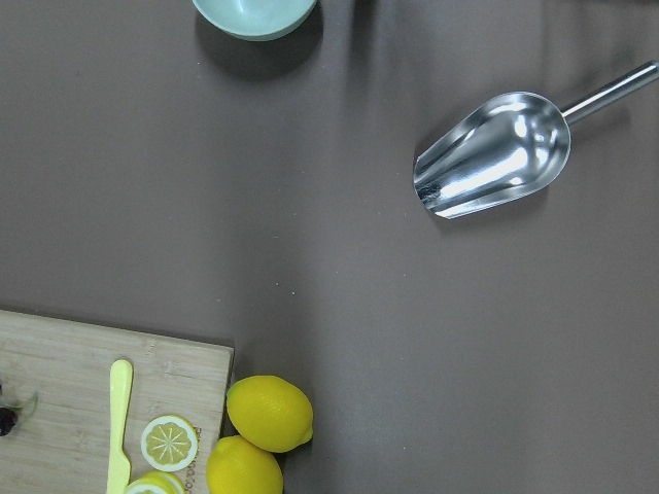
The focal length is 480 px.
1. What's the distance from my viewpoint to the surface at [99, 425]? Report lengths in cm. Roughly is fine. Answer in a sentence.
Relative to the camera, the surface at [99, 425] sits at a depth of 50 cm.
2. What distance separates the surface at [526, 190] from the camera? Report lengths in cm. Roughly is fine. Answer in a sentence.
The distance between the lens and the surface at [526, 190] is 46 cm.
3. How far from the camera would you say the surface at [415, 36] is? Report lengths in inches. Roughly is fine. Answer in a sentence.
Looking through the camera, the surface at [415, 36] is about 19 in away.
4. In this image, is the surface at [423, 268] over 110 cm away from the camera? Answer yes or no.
no
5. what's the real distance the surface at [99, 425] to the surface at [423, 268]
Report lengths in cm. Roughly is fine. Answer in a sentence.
The straight-line distance between the surface at [99, 425] and the surface at [423, 268] is 38 cm.
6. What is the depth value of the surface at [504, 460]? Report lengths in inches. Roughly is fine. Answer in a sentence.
In camera coordinates, the surface at [504, 460] has a depth of 19 in.
